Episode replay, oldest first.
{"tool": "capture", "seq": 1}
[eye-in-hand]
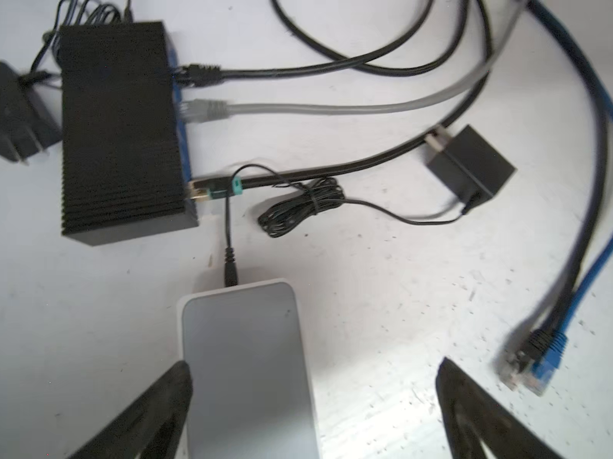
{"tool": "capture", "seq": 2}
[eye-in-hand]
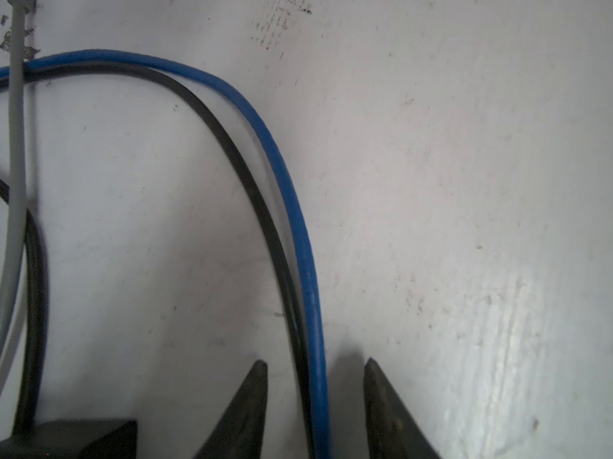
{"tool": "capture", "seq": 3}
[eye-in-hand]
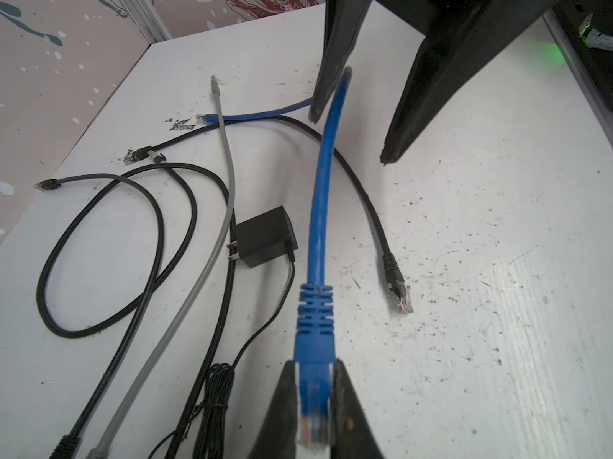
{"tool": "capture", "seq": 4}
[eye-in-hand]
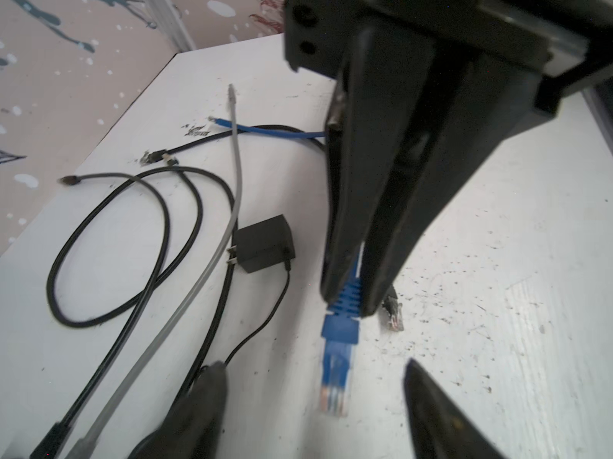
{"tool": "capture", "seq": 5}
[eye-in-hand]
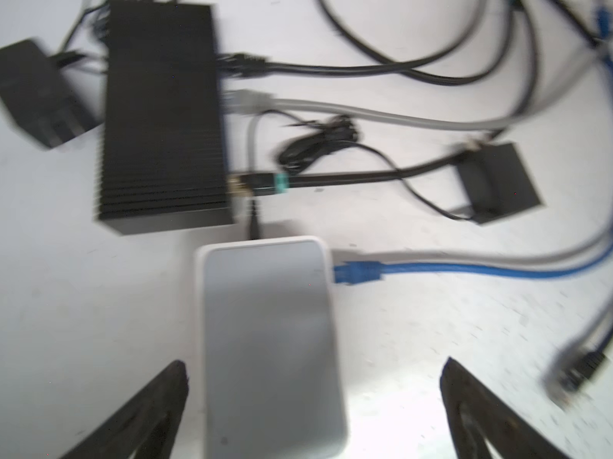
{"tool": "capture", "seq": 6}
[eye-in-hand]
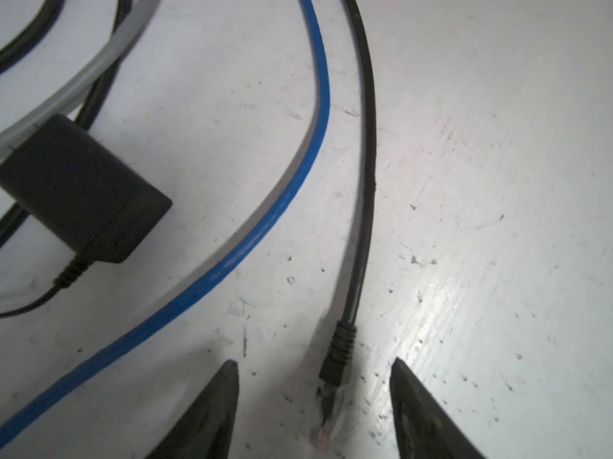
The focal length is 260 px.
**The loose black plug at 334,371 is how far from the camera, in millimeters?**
103 millimetres

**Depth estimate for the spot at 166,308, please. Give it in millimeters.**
112 millimetres

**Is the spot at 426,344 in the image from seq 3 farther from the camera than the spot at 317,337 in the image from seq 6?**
yes

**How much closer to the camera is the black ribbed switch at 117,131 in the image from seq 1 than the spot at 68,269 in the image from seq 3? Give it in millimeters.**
148 millimetres

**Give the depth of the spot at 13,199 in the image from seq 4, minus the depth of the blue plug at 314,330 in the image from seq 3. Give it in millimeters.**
338 millimetres

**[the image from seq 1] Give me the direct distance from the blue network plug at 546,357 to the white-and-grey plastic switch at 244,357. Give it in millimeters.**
199 millimetres

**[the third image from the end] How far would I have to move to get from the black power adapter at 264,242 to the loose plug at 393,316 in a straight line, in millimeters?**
121 millimetres

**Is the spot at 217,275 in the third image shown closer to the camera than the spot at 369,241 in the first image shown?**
no

